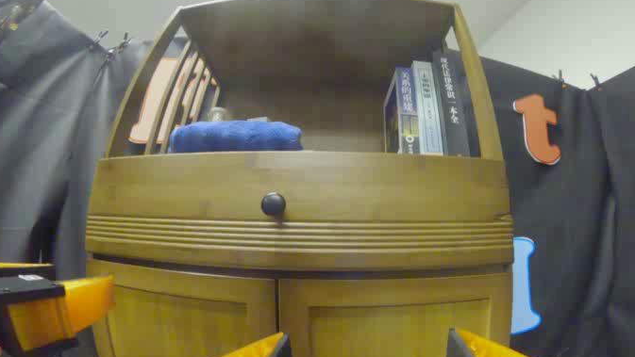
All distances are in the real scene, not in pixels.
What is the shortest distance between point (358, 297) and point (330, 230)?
0.084 meters

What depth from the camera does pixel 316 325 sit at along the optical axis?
277 millimetres

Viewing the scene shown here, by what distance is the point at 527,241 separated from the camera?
0.663 metres

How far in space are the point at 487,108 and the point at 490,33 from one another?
2.801 m

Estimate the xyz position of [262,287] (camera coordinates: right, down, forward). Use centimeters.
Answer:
(-6.0, 12.6, 29.1)

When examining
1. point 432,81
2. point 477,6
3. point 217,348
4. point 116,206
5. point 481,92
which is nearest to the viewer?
point 217,348

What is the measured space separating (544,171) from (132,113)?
1.047 meters

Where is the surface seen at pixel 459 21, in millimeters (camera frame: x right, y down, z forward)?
(268, -380, 495)

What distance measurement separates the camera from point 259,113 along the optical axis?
76.4cm

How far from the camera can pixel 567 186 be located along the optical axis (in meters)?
0.708

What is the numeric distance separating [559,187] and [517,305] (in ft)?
1.433

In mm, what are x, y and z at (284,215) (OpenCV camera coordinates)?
(-35, 43, 316)

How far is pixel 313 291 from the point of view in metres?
0.287

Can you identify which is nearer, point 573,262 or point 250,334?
point 250,334

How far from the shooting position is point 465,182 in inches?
12.61

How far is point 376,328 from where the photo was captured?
271mm

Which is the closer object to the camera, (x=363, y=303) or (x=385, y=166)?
(x=363, y=303)

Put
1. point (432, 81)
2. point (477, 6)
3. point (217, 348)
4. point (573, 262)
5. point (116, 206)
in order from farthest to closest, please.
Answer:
point (477, 6) → point (573, 262) → point (432, 81) → point (116, 206) → point (217, 348)

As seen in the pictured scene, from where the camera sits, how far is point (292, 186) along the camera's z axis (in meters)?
0.330

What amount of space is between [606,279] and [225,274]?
1078 millimetres

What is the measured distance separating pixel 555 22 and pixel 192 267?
254.7 cm

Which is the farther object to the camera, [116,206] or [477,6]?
[477,6]

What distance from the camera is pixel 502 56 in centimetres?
204.8
